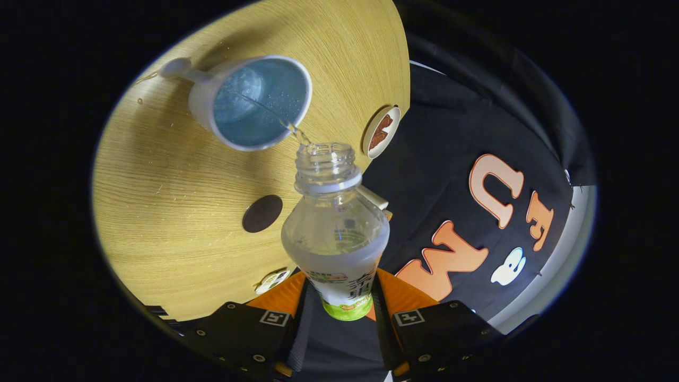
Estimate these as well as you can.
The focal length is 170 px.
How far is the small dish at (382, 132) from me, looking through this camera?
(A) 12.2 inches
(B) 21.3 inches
(B)
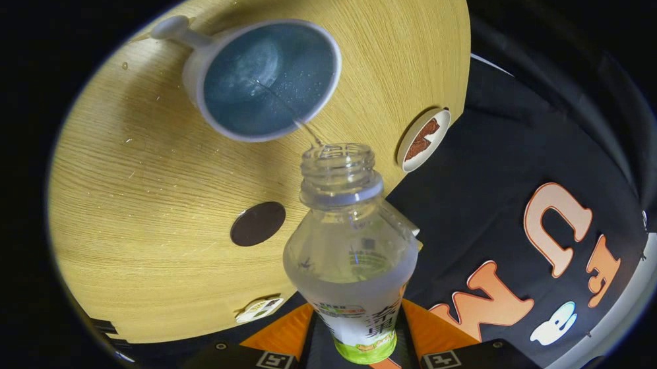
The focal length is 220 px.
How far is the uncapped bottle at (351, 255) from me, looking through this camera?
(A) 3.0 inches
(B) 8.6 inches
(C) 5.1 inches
(A)
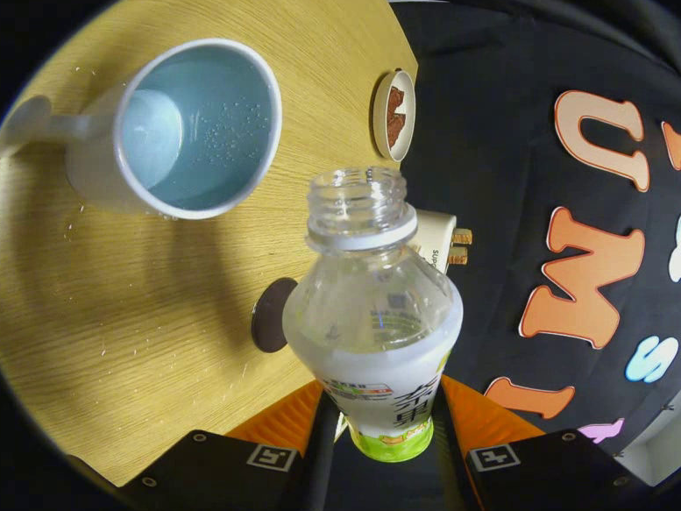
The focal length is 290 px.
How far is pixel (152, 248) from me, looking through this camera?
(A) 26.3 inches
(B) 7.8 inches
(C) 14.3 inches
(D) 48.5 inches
(B)
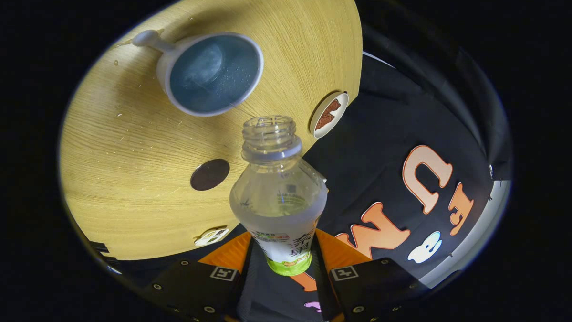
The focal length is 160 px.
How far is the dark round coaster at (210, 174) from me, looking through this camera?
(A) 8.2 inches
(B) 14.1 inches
(B)
